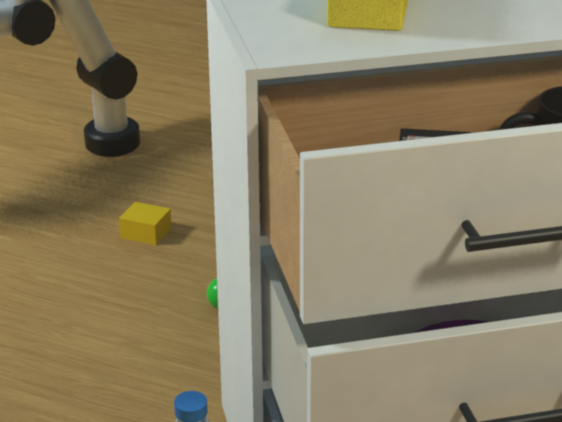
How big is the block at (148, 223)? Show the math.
True size ≈ 7.6 cm
Edges: (119, 218), (170, 228)
Size in pixels = √((170 - 119)² + (228 - 218)²) = 52 px
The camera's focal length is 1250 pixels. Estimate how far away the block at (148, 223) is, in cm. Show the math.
Depth = focal length × true size / size in pixels = 1250 × 7.6 / 52 = 182.7 cm
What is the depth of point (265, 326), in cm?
118.7
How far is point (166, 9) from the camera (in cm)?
254.6
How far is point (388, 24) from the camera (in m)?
1.11
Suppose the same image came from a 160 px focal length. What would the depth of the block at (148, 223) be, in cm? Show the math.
Depth = focal length × true size / size in pixels = 160 × 7.6 / 52 = 23.4 cm
